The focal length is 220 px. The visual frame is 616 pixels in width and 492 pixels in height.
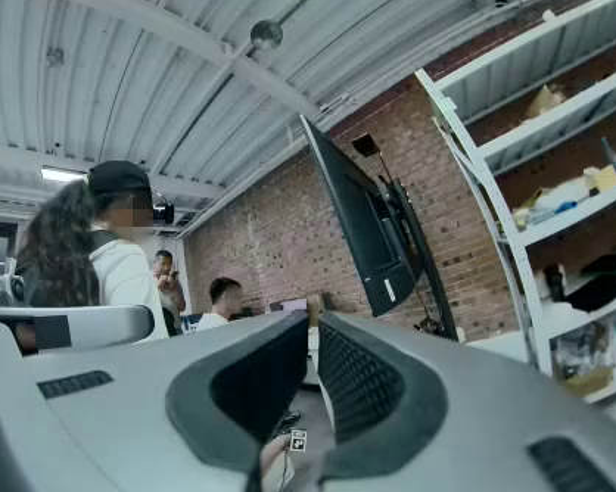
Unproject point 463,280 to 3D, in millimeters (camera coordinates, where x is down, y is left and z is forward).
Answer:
(281, -1096, 1414)

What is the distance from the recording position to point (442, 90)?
867 mm

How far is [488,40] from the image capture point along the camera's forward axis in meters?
1.024

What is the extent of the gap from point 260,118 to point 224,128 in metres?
0.425

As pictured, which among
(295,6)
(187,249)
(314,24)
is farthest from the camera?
(187,249)

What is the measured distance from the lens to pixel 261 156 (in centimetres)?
288.1

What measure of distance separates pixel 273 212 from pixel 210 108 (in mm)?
1374

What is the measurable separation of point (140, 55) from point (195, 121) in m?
0.905

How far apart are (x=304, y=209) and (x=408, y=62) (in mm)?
1733

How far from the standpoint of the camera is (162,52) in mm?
1101

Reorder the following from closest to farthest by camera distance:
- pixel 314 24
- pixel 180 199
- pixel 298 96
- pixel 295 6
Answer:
pixel 295 6, pixel 314 24, pixel 298 96, pixel 180 199

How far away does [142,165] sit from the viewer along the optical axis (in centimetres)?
232.7

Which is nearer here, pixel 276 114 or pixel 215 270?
pixel 276 114

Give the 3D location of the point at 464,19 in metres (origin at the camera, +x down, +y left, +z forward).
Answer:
(-1.766, -1.323, 0.995)

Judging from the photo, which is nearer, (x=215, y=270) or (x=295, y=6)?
(x=295, y=6)

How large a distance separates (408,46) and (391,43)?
22.0 centimetres

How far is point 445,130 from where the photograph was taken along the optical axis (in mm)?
1352

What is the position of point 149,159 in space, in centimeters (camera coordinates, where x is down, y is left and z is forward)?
(-100.4, 199.5, 227.7)

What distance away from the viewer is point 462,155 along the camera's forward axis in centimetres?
116.8

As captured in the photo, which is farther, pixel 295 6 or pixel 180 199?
pixel 180 199

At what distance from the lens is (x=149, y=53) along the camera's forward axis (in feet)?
3.510

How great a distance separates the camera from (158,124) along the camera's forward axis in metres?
1.800

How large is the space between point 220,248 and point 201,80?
2.504 m
